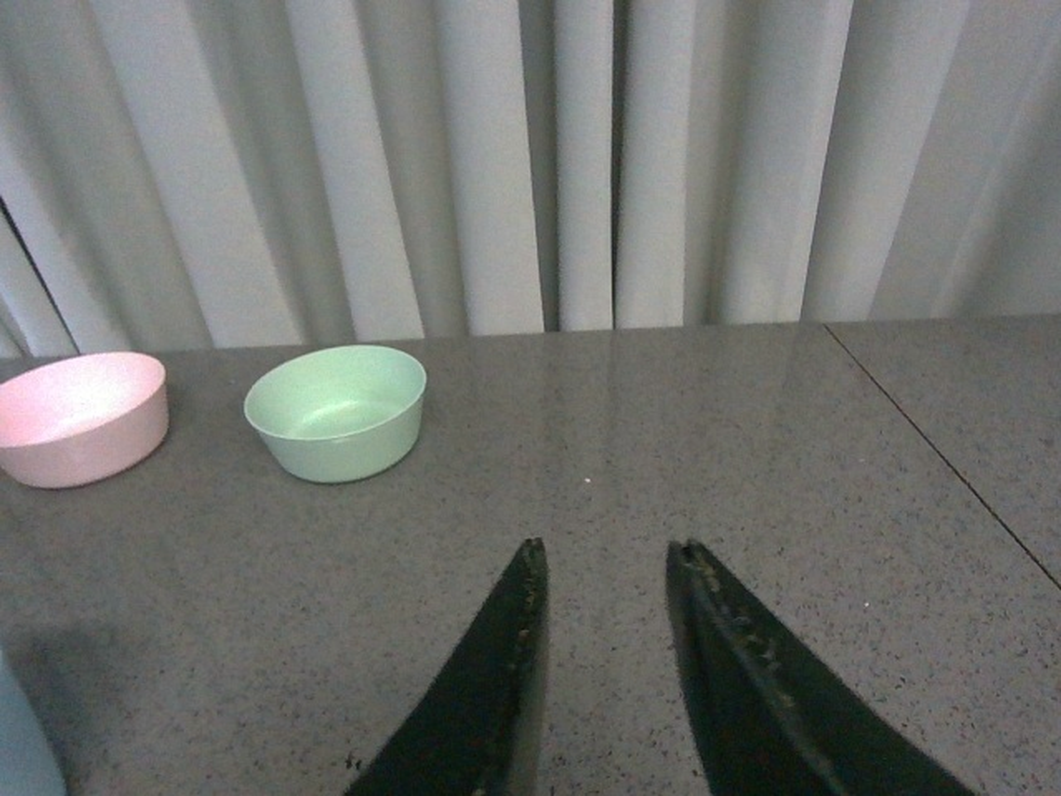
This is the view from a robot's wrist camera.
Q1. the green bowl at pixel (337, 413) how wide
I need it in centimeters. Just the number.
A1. 11.5

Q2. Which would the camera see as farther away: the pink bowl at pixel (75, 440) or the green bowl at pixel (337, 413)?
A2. green bowl

